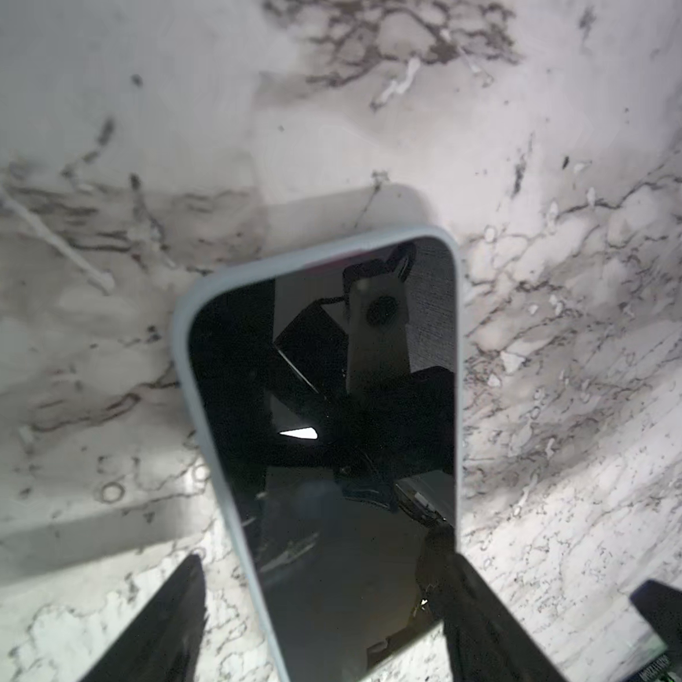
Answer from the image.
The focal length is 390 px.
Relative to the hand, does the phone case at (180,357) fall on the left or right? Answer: Left
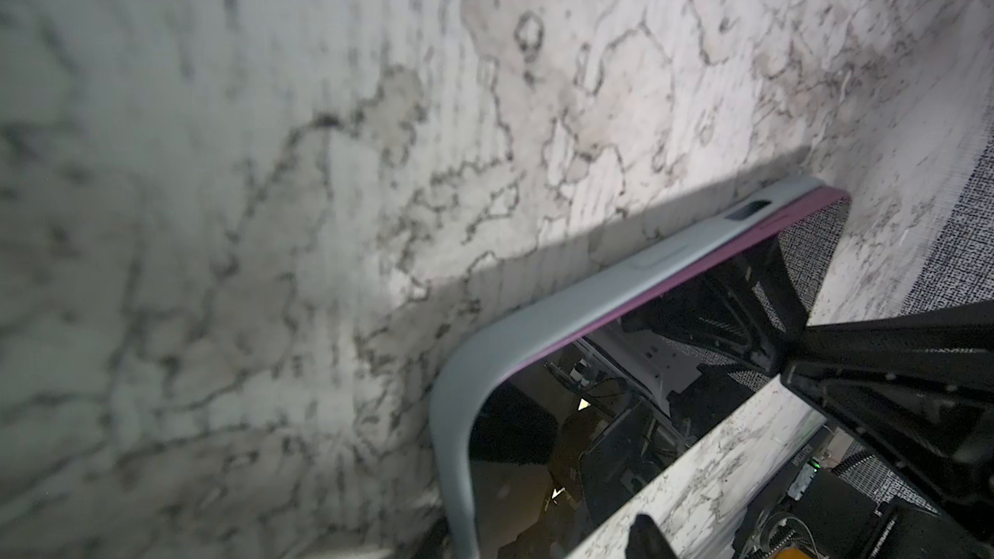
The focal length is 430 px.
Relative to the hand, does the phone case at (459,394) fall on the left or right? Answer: Left
